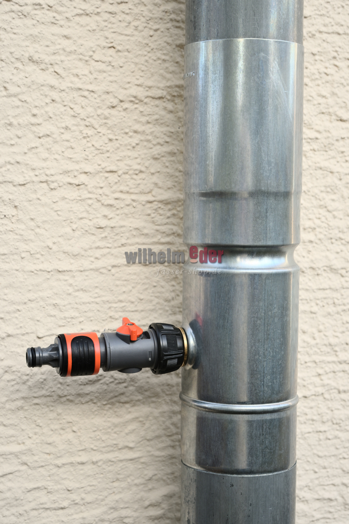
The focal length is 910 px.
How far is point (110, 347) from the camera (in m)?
0.742
